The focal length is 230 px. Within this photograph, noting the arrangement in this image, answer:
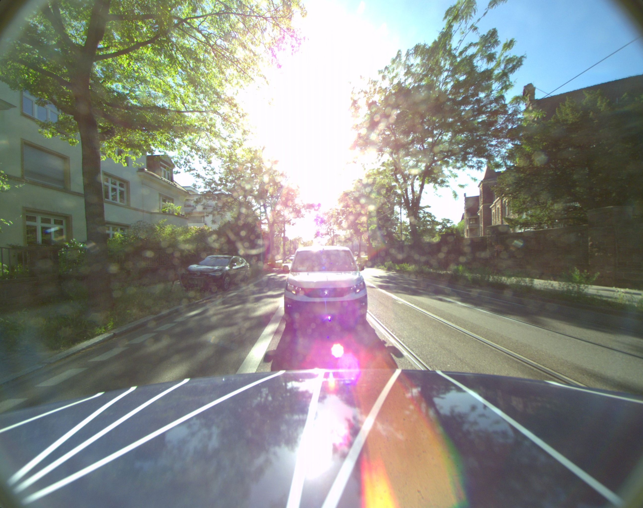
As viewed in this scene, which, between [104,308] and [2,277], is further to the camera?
[2,277]

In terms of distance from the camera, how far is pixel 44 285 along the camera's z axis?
22.8 feet

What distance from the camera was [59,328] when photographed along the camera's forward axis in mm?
4412

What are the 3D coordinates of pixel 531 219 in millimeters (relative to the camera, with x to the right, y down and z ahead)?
(16486, -2926, 17806)

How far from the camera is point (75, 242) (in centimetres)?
1263

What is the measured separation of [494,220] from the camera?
50.2 metres

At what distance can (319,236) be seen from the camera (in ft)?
238

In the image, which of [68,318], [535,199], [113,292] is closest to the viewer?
[68,318]

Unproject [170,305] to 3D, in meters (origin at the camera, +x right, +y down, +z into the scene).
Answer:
(-4.92, 1.58, 7.30)

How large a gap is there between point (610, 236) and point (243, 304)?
12959 mm

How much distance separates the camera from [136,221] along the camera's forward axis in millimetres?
17104

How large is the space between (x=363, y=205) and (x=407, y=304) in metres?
21.2

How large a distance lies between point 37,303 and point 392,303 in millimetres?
10842

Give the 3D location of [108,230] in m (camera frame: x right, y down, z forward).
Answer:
(-14.21, -1.72, 14.96)

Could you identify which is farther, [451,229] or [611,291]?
[451,229]

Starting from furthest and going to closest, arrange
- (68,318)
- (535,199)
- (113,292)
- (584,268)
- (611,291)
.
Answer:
(535,199)
(584,268)
(611,291)
(113,292)
(68,318)

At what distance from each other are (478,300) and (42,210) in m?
19.9

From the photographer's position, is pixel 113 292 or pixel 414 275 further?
pixel 414 275

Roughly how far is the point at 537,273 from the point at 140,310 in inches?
613

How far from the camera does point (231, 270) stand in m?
11.0

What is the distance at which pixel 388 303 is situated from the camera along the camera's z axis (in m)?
7.51

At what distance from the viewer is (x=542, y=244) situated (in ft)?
33.4

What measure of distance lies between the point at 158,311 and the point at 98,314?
4.23 feet
